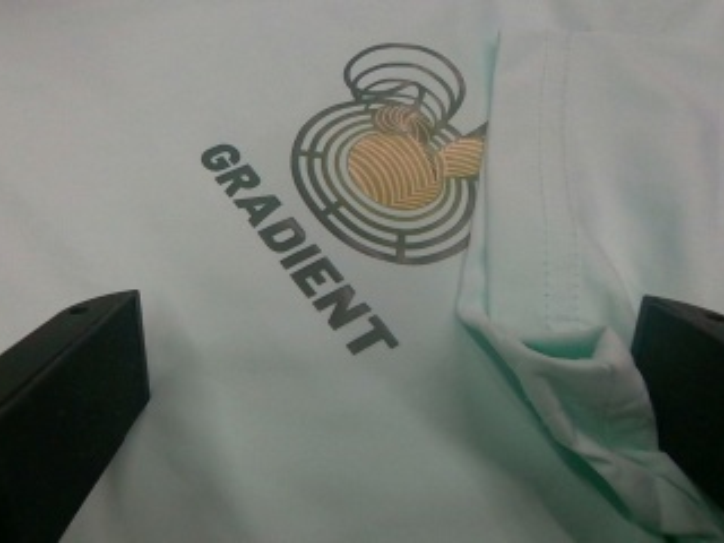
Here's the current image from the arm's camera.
> Please work out how wide the logo at x=385, y=164 is. Round it. Say it as you would aloud.
Five centimetres
> please estimate depth for the logo at x=385, y=164
Round it. Say it as you would aloud.
Twelve centimetres
